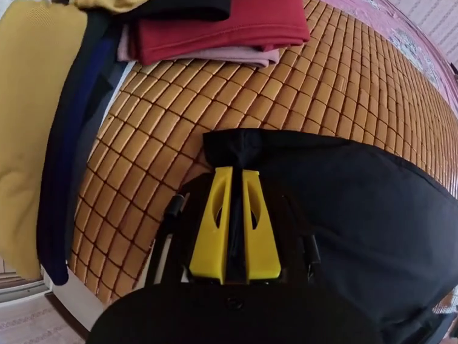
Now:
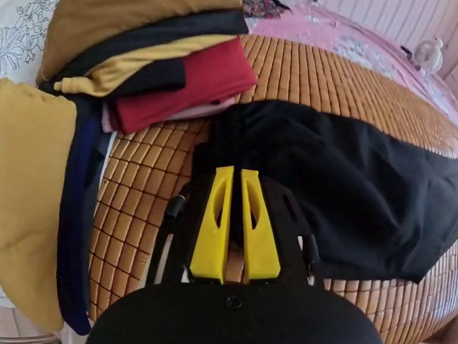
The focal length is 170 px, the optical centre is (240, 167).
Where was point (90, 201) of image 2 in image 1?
[88, 138]
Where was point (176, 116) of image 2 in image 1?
[208, 55]
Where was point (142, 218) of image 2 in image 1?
[144, 167]
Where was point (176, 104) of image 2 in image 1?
[212, 37]
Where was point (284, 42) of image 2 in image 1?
[340, 12]
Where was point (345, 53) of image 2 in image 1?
[399, 46]
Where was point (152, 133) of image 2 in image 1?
[175, 70]
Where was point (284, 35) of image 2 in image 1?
[340, 6]
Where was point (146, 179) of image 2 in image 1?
[157, 121]
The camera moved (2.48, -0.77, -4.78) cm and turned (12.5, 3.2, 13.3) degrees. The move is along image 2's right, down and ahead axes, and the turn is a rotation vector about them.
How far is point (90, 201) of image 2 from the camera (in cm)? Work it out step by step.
Same point in image 1: (88, 138)
Lens distortion: too large to triangulate
Depth by eye ≈ 22.0 cm
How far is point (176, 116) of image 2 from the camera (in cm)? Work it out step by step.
Same point in image 1: (208, 55)
Lens distortion: too large to triangulate
Depth by eye ≈ 30.0 cm
